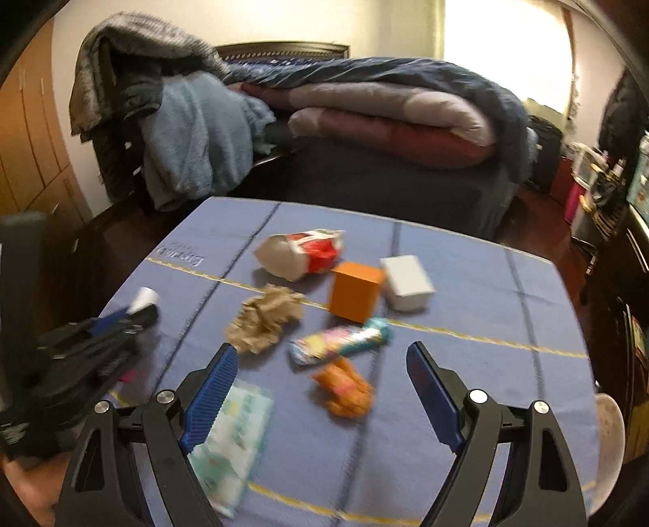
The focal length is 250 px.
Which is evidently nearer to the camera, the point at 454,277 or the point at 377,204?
the point at 454,277

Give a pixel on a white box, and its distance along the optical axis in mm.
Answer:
(408, 282), 210 mm

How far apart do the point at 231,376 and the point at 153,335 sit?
0.15 metres

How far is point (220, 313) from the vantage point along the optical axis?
0.702 ft

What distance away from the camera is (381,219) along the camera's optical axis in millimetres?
312

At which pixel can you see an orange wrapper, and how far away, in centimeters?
[345,391], 14.7 centimeters

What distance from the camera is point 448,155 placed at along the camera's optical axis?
378mm

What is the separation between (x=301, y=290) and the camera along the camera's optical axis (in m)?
0.23

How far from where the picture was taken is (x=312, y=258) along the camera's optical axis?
21.7 cm

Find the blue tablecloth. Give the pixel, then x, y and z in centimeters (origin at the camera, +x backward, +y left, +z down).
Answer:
[467, 284], at (-23.3, -15.6, 0.7)

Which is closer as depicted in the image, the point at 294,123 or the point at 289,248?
the point at 289,248

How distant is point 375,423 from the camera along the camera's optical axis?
14.7 cm

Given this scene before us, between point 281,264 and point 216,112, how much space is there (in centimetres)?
52.1

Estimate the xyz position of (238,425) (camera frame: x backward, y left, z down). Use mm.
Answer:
(-135, 54, 96)

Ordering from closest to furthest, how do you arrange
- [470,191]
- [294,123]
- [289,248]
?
[289,248] → [470,191] → [294,123]

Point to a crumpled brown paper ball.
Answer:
(266, 318)

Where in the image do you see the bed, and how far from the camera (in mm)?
[365, 122], 481 mm

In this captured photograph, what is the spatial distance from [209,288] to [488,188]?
522 millimetres

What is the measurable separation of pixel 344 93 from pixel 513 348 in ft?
1.98

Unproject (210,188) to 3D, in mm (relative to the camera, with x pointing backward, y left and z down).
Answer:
(-529, 265, -216)

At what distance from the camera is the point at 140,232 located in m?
1.28

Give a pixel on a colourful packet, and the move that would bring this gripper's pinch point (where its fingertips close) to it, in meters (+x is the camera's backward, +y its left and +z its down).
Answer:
(341, 345), offset (-0.050, -0.014, 0.013)

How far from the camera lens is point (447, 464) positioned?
119 mm
